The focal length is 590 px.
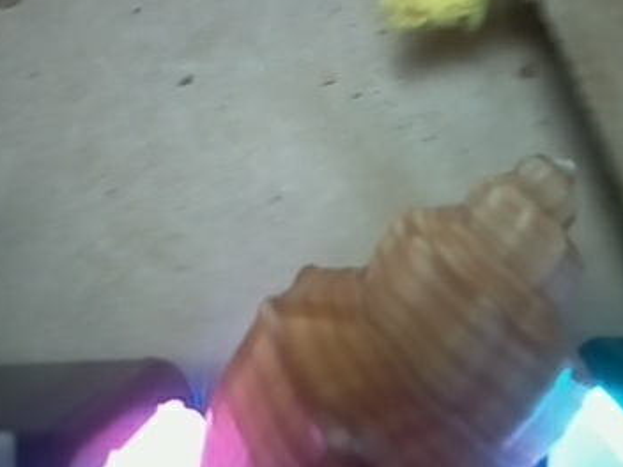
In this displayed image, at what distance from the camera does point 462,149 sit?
0.225 feet

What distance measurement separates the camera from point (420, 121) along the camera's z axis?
0.226ft

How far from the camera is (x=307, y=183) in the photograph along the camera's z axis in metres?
0.068

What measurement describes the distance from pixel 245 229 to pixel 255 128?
0.012 metres

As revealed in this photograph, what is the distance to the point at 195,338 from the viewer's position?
2.63 inches

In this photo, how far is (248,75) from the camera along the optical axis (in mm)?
70

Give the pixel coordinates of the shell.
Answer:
(427, 344)

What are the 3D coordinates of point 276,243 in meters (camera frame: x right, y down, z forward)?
(-0.004, 0.001, 0.068)

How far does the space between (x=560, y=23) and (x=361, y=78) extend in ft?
0.082

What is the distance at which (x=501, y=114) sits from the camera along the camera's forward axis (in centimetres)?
6.9

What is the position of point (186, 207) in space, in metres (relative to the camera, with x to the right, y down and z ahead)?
(-0.014, -0.003, 0.068)

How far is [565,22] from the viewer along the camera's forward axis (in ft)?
0.219

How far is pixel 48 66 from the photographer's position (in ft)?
0.230
